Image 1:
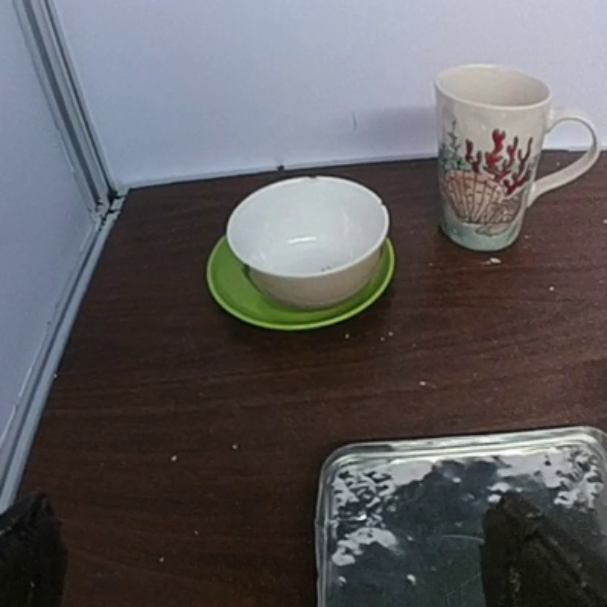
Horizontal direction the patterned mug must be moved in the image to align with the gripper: left.
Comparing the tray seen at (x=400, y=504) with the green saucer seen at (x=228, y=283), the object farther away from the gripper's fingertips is the green saucer.
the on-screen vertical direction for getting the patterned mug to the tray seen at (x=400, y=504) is down
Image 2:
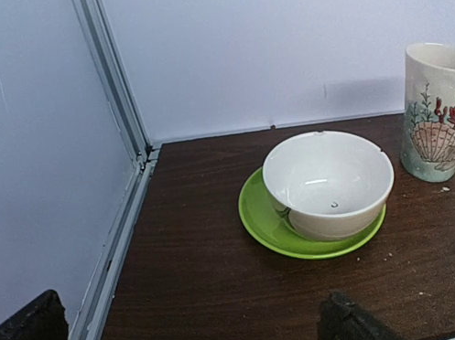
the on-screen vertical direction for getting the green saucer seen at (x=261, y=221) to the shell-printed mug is up
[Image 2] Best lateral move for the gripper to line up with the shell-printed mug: right.
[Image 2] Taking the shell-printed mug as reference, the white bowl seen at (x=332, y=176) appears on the left side in the photo.
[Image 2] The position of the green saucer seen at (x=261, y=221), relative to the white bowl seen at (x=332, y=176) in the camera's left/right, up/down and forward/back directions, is 75 millimeters left, 43 millimeters down and 1 millimeter forward.
